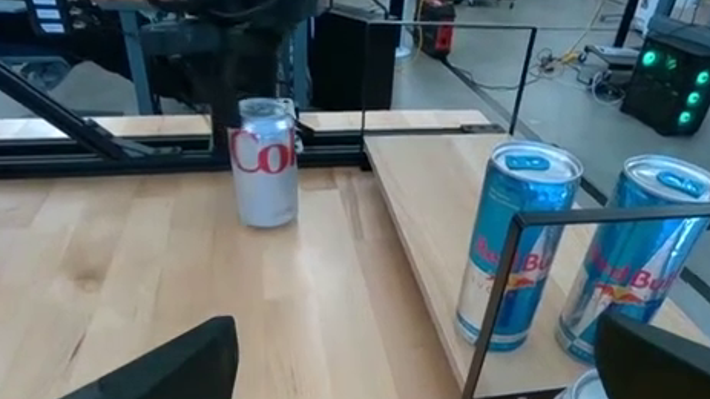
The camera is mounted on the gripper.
Input: Measure how far the silver Diet Coke can near column 264, row 140 is from the gripper's fingertips. (in millimeters)
Output: 397
